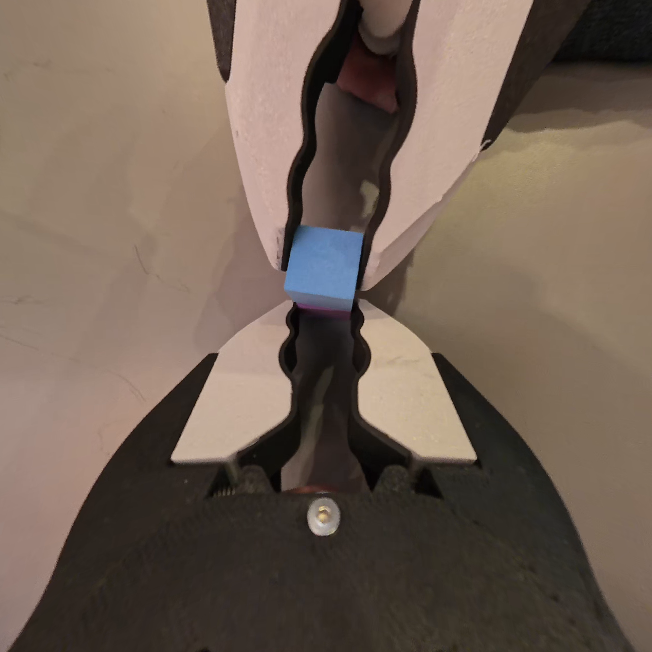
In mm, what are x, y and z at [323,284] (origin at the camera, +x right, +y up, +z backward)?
(-1, 15, -96)

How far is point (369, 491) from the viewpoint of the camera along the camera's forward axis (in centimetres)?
13.6

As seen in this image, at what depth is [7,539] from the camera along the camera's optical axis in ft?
0.441

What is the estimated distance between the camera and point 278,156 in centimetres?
8.3

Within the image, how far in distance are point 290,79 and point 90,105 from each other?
16.8 centimetres

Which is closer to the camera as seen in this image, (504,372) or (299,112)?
(299,112)

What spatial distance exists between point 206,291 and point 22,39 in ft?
0.651

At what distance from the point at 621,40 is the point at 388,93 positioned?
0.137 m

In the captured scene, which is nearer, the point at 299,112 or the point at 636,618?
the point at 299,112

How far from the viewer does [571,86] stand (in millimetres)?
159

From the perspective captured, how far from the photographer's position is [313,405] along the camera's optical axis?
0.462ft

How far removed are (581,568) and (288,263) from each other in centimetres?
10.5

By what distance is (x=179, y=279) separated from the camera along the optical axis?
14.9 cm

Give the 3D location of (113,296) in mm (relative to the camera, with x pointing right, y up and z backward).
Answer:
(-115, 16, -148)

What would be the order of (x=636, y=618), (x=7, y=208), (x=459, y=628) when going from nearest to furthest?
(x=459, y=628)
(x=636, y=618)
(x=7, y=208)

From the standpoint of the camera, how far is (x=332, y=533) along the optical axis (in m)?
0.047

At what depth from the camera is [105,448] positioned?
0.139 metres
